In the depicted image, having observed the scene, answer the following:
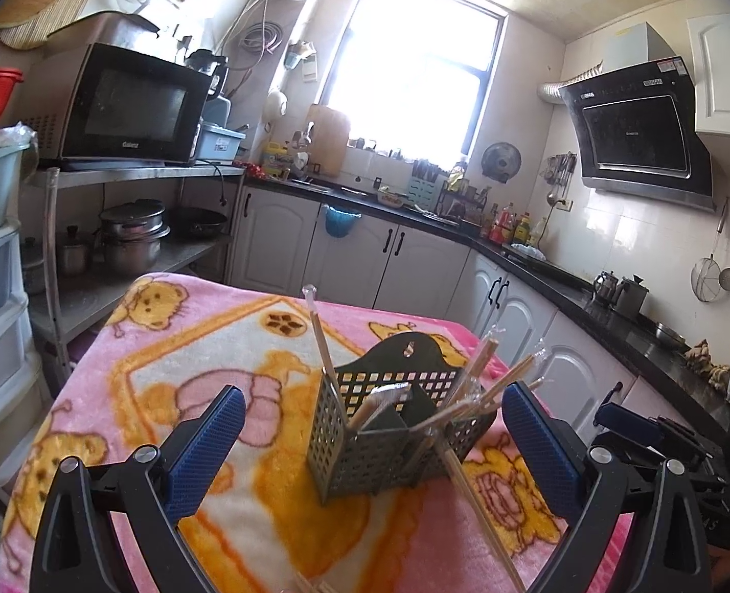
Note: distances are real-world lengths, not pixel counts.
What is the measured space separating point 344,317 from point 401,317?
6.50 inches

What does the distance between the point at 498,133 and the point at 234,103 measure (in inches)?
70.20

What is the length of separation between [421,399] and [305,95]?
213.4cm

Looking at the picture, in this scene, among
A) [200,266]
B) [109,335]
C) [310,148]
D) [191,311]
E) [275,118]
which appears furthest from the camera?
[310,148]

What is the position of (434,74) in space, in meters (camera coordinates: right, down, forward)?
(0.507, -1.641, 1.870)

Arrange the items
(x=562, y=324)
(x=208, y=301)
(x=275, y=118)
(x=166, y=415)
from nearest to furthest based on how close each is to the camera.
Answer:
(x=166, y=415), (x=208, y=301), (x=562, y=324), (x=275, y=118)

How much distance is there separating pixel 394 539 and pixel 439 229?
5.008ft

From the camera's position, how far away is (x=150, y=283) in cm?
51.6

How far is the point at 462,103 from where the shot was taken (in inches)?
76.50

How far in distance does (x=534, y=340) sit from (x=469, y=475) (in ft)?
2.458

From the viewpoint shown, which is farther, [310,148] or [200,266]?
[310,148]

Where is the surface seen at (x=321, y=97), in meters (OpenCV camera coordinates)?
(-0.309, -1.412, 1.902)

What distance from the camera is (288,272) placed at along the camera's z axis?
166.7cm

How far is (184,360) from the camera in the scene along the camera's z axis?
391 mm

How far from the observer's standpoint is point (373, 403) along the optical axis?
0.594 ft

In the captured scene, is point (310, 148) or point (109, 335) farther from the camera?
point (310, 148)

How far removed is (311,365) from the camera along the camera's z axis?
48.2 centimetres

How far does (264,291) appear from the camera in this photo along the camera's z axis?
1702 mm

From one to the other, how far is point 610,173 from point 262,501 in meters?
1.807

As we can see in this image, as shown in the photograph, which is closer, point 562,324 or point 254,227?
point 562,324

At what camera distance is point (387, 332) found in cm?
67.4

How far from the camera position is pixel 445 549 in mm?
234

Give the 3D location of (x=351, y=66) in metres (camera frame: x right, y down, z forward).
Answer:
(-0.103, -1.661, 1.836)
